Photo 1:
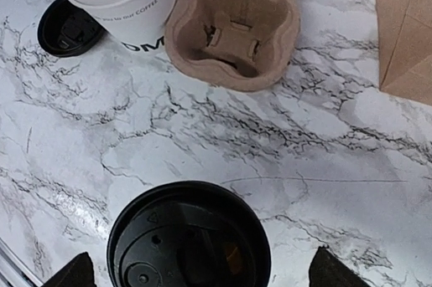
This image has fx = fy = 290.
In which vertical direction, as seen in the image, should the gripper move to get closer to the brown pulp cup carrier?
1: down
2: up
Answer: 2: up
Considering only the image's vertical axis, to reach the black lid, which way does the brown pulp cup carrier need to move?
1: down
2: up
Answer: 1: down
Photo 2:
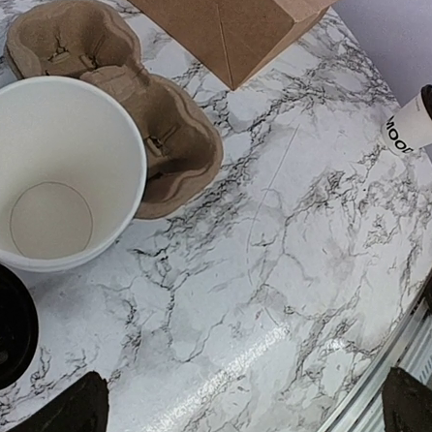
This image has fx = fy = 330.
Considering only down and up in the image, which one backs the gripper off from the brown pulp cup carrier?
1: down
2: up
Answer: 1: down
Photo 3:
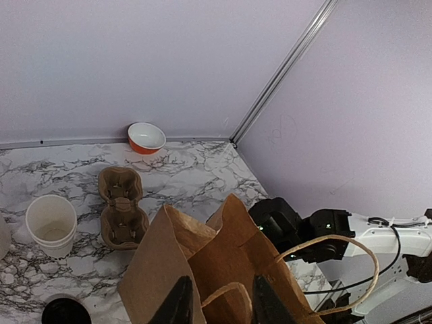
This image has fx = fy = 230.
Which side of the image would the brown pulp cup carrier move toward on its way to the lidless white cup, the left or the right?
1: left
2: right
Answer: 1: left
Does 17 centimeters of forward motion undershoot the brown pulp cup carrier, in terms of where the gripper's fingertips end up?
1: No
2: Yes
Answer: 2: Yes
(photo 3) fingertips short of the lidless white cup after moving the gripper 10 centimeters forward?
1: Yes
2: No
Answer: 1: Yes
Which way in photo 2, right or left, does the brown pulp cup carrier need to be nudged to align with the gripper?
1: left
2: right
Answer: 2: right
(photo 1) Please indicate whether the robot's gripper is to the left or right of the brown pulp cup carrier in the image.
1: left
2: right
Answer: 1: left
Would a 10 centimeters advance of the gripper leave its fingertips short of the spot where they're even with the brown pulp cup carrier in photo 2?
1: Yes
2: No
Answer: 1: Yes
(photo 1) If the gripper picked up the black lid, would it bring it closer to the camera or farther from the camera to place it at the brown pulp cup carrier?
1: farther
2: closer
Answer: 1: farther
